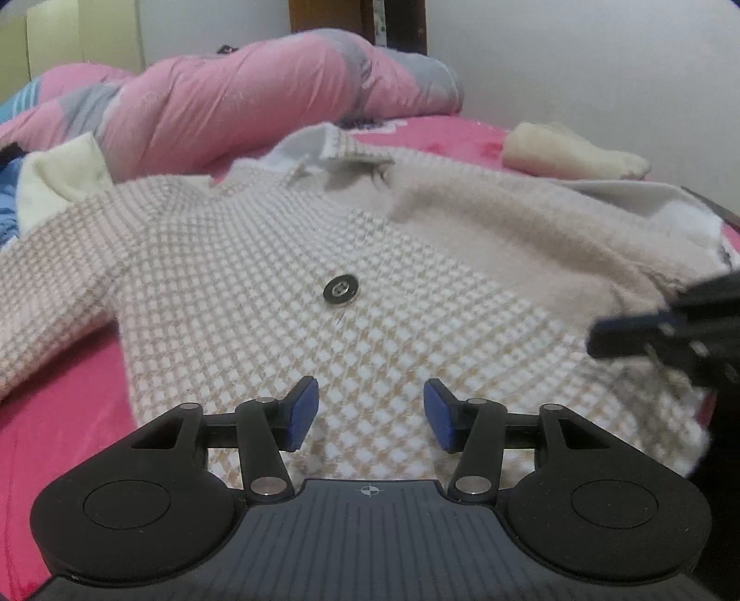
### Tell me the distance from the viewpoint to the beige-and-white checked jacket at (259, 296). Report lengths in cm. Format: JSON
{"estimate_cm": 26.6}

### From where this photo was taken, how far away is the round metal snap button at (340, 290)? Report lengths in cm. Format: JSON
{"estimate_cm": 25.1}

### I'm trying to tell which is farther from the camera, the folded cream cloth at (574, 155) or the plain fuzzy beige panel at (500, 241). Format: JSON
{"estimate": "folded cream cloth"}

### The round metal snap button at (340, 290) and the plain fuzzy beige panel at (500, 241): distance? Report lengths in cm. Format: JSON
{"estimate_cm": 14.2}

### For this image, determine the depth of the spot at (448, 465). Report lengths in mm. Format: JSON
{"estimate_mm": 149}

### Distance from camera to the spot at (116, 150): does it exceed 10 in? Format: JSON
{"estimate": true}

